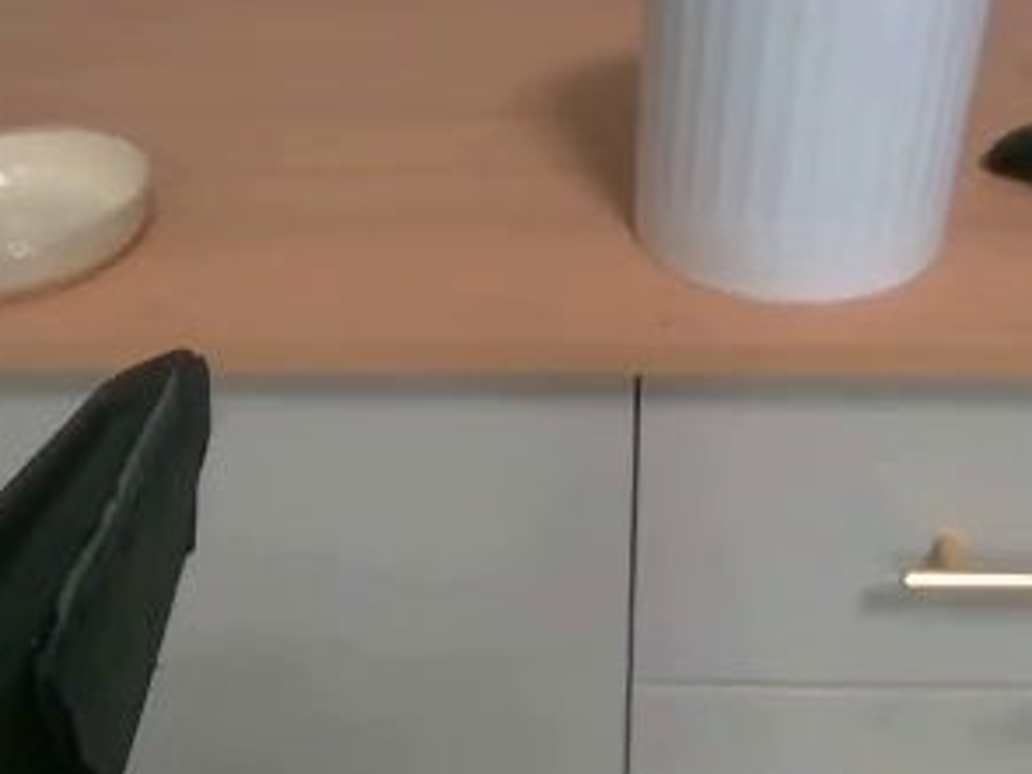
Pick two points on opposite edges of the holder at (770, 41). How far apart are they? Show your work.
True span ≈ 12.9 cm
Endpoints: (644, 37), (980, 50)
Span in the image = √((980 - 644)² + (50 - 37)²) = 336 px
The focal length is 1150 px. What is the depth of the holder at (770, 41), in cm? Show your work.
Distance from the camera = focal length × true span / span in the image = 1150 × 12.9 / 336 = 44.2 cm
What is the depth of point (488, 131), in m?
0.626
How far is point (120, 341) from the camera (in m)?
0.466
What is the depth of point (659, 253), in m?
0.506
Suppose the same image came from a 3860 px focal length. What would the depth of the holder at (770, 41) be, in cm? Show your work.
Distance from the camera = focal length × true span / span in the image = 3860 × 12.9 / 336 = 148.2 cm
